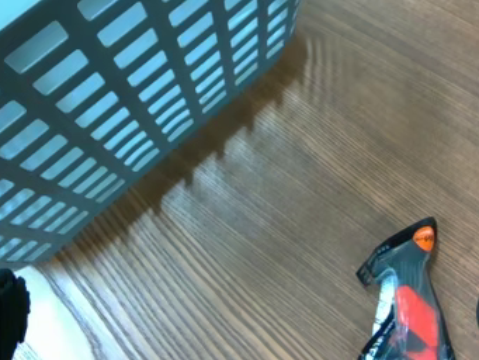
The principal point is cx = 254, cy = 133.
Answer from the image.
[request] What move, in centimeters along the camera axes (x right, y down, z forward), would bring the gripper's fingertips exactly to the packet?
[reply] (11.1, 12.5, 22.8)
